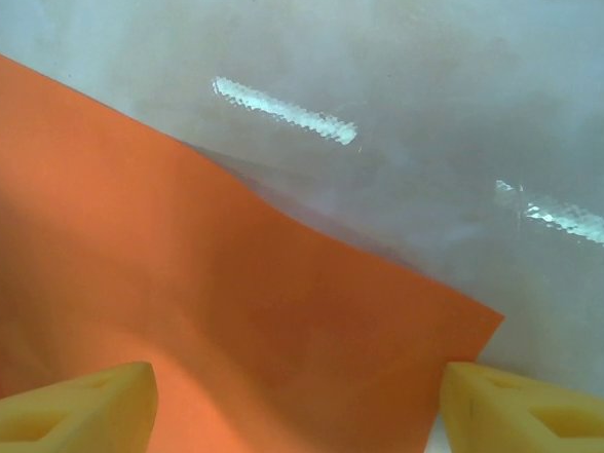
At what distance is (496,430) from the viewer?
0.069 metres

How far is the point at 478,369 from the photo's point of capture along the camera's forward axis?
0.276ft

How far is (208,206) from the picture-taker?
0.334 ft

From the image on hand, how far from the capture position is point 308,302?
0.324ft

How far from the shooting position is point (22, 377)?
129mm

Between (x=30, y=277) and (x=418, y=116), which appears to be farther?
(x=30, y=277)

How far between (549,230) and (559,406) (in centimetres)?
3.4

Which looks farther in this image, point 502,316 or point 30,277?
point 30,277

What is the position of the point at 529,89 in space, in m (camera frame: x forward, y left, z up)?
(0.079, -0.045, 0.027)

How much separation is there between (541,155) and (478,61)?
23 millimetres

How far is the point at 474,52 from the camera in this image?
0.081 metres

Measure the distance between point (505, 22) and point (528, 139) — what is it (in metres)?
0.023

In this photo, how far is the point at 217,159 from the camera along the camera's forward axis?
0.099 meters

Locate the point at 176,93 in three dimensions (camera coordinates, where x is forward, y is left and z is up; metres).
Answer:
(0.099, 0.031, 0.033)

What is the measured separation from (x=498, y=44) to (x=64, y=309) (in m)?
0.134

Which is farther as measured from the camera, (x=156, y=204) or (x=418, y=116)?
(x=156, y=204)

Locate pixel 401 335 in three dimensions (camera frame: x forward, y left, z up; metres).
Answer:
(0.094, -0.023, -0.025)

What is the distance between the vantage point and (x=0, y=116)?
0.373ft

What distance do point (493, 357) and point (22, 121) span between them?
0.451 feet

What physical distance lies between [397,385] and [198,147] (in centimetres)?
7.6

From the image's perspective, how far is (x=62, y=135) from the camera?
109 mm
